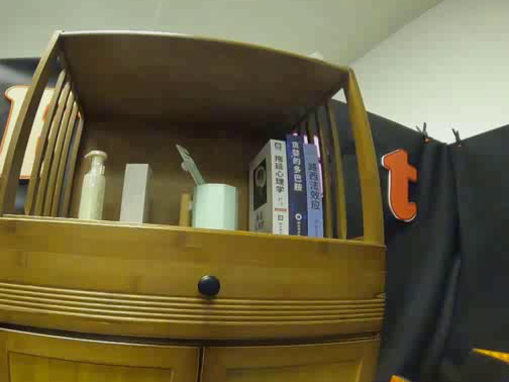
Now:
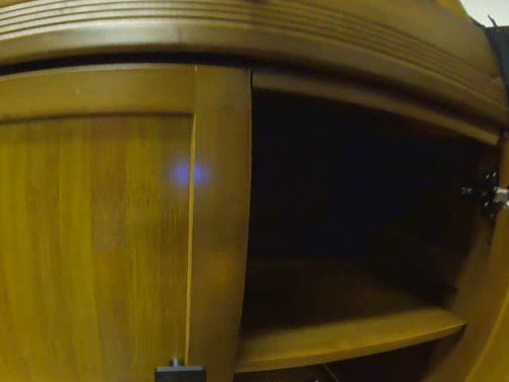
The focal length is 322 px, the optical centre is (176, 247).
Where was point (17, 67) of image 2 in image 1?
[90, 334]
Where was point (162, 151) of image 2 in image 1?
[158, 380]
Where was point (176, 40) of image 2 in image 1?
[165, 334]
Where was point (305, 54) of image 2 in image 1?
[225, 336]
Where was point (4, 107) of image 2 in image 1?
[85, 354]
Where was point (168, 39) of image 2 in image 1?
[161, 333]
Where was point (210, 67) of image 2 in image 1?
[180, 346]
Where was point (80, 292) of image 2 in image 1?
out of view
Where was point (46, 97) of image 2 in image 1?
[107, 354]
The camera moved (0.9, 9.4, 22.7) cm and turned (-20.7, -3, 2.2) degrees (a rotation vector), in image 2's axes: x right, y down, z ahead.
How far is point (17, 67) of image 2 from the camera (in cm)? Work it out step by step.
Match in image 1: (90, 334)
Lens distortion: too large to triangulate
Estimated depth ~ 13.0 cm
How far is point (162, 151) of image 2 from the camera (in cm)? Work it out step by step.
Match in image 1: (158, 380)
Lens distortion: too large to triangulate
Estimated depth ~ 15.1 cm
